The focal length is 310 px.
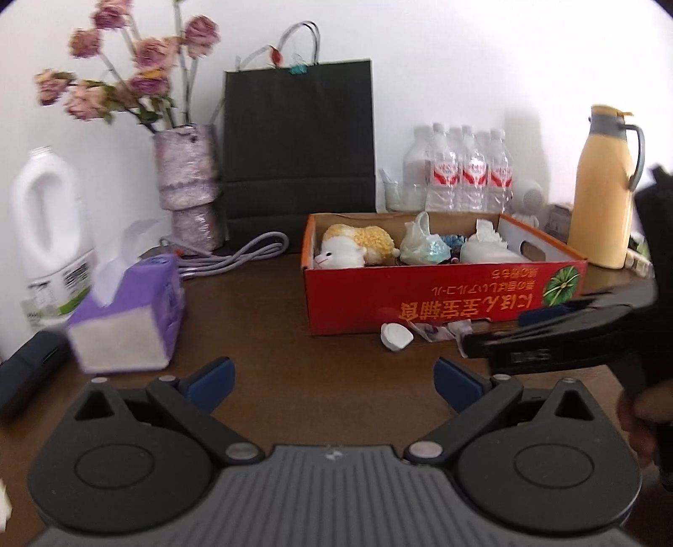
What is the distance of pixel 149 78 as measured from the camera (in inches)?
12.85

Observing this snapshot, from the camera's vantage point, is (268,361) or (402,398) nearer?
(402,398)

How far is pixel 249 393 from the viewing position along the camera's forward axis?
0.229 m

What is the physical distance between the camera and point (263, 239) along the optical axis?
49.9cm

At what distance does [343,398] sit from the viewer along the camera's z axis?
0.224m

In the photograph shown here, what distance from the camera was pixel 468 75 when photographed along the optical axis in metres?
0.499

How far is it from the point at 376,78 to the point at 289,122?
21.3cm

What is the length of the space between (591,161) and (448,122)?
300 millimetres

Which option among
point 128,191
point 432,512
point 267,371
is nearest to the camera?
point 432,512

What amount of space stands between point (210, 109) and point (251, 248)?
31.4 centimetres

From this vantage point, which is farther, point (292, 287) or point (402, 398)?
point (292, 287)

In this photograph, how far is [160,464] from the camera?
48 millimetres

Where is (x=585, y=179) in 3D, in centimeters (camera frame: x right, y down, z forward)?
(46.9, -19.2, 42.8)

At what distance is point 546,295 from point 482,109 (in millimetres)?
447

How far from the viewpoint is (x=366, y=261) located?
1.450 ft

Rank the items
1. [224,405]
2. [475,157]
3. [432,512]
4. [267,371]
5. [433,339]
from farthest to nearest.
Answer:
[475,157], [433,339], [267,371], [224,405], [432,512]

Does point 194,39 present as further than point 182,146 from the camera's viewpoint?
No

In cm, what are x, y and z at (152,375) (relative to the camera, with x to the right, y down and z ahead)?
(-16.7, 8.6, 24.1)

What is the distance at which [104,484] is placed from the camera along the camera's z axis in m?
0.038

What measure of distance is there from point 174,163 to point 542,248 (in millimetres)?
594

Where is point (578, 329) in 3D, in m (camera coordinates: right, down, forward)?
(0.127, 0.025, 0.127)

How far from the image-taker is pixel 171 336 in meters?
0.268

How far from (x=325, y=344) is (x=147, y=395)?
0.216m
